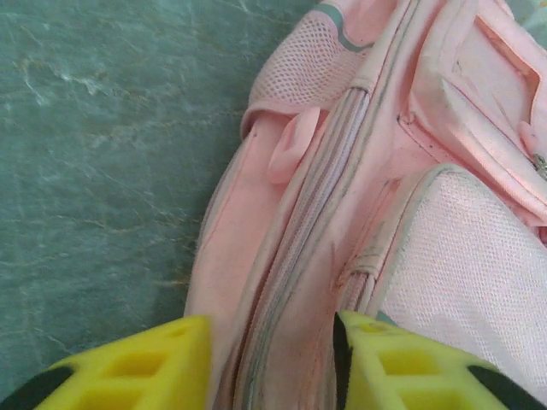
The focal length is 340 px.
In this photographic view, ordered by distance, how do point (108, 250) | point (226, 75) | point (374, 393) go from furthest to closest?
point (226, 75)
point (108, 250)
point (374, 393)

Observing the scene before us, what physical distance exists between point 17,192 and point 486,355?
213 millimetres

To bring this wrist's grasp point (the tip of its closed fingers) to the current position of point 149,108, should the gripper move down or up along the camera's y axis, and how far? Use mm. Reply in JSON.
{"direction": "up", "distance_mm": 93}

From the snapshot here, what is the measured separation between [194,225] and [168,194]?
2.3cm

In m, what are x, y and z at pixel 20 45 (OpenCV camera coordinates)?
(-0.130, -0.083, 0.174)

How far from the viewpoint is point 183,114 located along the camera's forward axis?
20.7 centimetres

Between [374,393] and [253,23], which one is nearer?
[374,393]

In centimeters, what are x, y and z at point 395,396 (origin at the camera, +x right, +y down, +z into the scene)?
(2.1, 3.1, 5.4)

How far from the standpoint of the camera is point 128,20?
207 millimetres

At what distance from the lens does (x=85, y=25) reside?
193 mm

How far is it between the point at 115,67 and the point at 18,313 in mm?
139

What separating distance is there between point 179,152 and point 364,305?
0.452ft

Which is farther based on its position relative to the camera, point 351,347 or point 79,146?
point 79,146

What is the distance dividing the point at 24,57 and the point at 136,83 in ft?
0.180

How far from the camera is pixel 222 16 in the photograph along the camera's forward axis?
24.3 centimetres

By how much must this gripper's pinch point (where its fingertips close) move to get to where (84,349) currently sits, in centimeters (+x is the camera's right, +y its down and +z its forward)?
(-8.6, 3.1, 5.8)

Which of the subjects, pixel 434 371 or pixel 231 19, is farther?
pixel 231 19

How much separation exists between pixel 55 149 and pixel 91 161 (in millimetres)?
17

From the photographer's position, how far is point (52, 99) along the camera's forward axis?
174 millimetres

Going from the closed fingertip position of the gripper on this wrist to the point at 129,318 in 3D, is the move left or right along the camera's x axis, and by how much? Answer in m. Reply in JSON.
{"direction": "left", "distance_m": 0.070}

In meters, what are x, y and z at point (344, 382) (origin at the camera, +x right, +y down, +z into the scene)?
(0.018, 0.043, 0.081)

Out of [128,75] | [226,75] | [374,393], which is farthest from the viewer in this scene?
[226,75]

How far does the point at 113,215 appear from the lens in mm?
173

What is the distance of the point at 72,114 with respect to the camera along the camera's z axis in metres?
0.177

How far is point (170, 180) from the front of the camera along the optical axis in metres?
0.192

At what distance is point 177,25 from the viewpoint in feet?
0.731

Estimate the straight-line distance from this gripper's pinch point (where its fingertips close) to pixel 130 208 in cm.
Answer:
11.7
